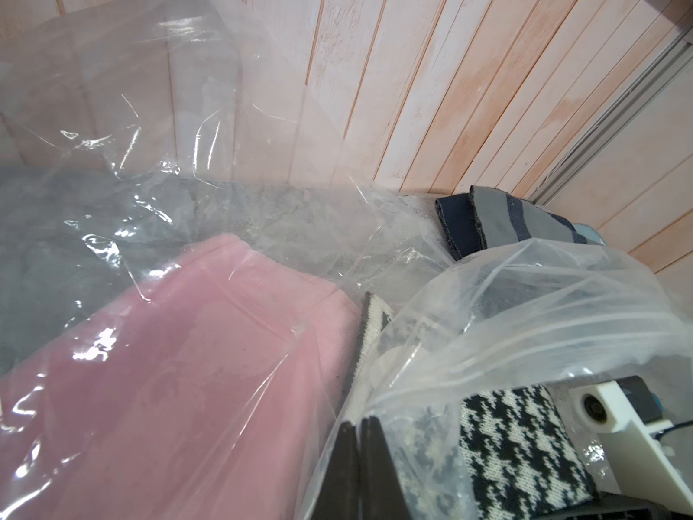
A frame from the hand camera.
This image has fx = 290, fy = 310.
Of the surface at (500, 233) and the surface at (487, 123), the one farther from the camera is the surface at (487, 123).
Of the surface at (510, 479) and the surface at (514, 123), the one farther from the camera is the surface at (514, 123).
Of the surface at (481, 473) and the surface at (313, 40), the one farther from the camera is the surface at (313, 40).
